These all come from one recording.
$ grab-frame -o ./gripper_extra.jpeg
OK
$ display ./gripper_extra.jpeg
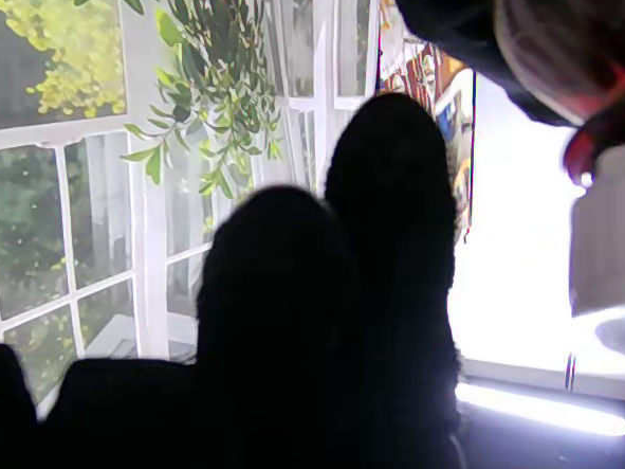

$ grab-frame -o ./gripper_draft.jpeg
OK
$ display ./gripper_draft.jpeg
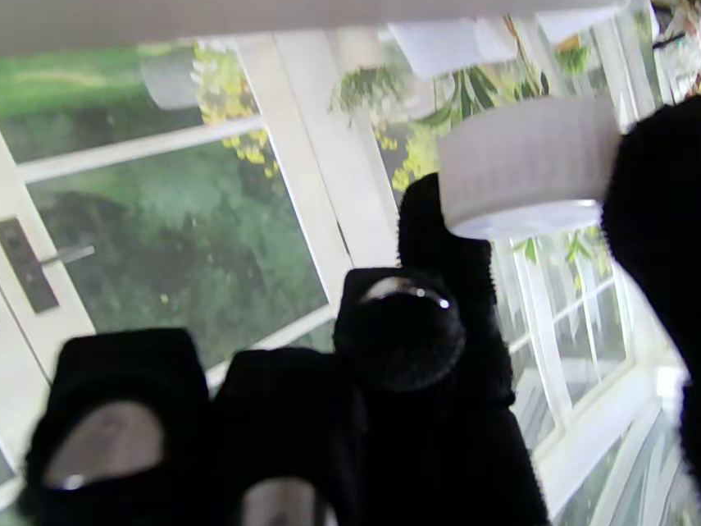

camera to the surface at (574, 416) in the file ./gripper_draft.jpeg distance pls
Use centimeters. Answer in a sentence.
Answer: The depth is 78.8 centimeters.
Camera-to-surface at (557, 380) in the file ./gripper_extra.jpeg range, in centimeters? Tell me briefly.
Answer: Approximately 346.4 centimeters.
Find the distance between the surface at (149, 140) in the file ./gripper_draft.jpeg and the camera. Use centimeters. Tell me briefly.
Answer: About 38.3 centimeters from the camera.
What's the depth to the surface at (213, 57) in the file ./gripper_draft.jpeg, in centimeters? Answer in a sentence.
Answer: The depth is 42.1 centimeters.
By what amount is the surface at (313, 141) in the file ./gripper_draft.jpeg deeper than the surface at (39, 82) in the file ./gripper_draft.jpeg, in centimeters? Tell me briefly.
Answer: Around 14.0 centimeters deeper.
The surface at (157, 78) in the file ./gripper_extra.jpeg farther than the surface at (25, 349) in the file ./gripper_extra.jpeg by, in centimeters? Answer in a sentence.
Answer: It's 12.3 centimeters deeper.
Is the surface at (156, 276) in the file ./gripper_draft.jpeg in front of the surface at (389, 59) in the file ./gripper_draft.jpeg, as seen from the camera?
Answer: yep
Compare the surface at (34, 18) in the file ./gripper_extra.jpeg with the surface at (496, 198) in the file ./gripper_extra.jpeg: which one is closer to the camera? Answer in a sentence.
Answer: The surface at (34, 18) in the file ./gripper_extra.jpeg is closest.
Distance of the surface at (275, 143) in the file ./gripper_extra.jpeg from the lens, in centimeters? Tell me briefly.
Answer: Roughly 99.0 centimeters from the viewpoint.
